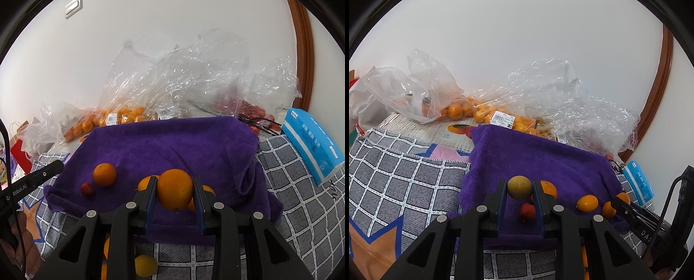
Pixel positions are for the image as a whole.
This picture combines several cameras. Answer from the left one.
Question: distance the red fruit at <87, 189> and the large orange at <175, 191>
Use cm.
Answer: Going straight from the red fruit at <87, 189> to the large orange at <175, 191> covers 16.1 centimeters.

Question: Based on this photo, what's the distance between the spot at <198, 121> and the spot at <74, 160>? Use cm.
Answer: As the crow flies, the spot at <198, 121> to the spot at <74, 160> is 26.8 centimeters.

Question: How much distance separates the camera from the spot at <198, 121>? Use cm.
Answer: Measured from the camera, the spot at <198, 121> is 25.4 centimeters away.

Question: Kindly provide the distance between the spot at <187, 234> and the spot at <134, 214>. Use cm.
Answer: The Euclidean distance from the spot at <187, 234> to the spot at <134, 214> measures 6.4 centimeters.

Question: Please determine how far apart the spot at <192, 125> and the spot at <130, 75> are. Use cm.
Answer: Measured point to point, the spot at <192, 125> and the spot at <130, 75> are 21.1 centimeters apart.

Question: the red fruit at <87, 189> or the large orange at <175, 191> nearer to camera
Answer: Of the red fruit at <87, 189> and the large orange at <175, 191>, the camera is closer to the large orange.

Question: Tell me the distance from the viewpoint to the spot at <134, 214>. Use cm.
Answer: The spot at <134, 214> has a depth from the camera of 7.2 centimeters.

